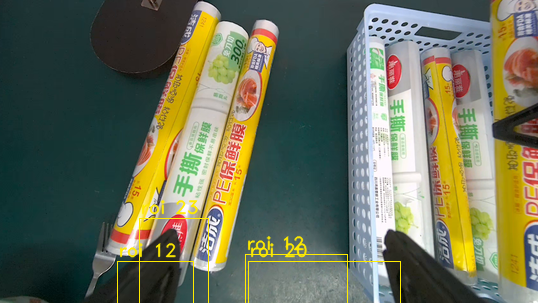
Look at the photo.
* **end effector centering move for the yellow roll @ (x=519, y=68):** right by 23.1 centimetres, then up by 3.7 centimetres
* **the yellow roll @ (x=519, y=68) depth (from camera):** 21.1 centimetres
